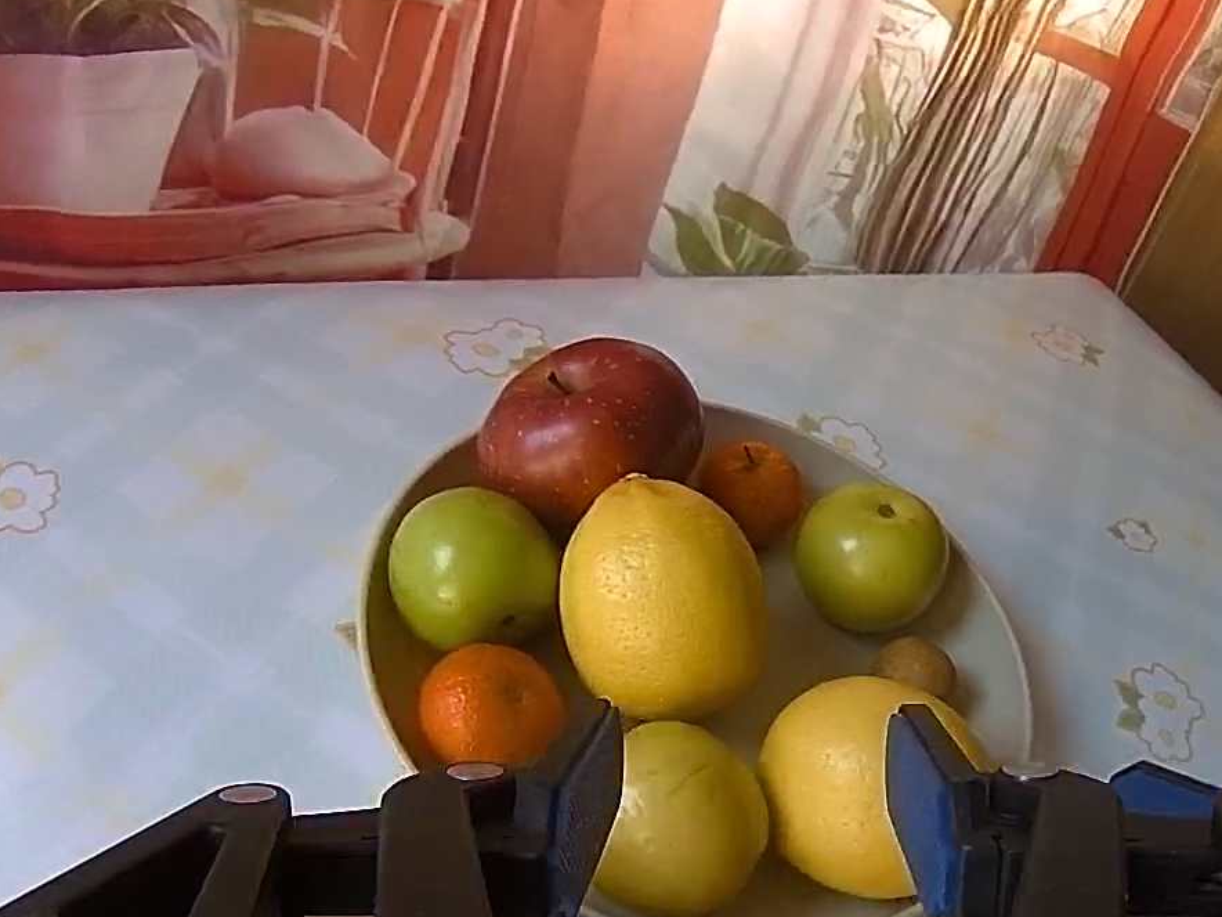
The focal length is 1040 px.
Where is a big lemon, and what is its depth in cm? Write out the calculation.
Pixel: (665, 609)
Edge pixels: (559, 598), (765, 598)
Size in the image = 765 - 559 = 206 px
True size ≈ 5.2 cm
Depth = focal length · true size / size in the image = 1040 · 5.2 / 206 = 26.3 cm
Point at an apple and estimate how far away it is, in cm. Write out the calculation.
Pixel: (603, 410)
Edge pixels: (480, 472), (692, 385)
Size in the image = √((692 - 480)² + (472 - 385)²) = 229 px
True size ≈ 6.7 cm
Depth = focal length · true size / size in the image = 1040 · 6.7 / 229 = 30.4 cm
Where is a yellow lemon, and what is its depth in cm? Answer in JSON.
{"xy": [687, 840], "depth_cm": 21.9}
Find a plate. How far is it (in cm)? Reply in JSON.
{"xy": [780, 914], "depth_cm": 23.6}
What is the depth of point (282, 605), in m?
0.277
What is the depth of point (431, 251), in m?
0.518
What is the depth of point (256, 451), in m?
0.317
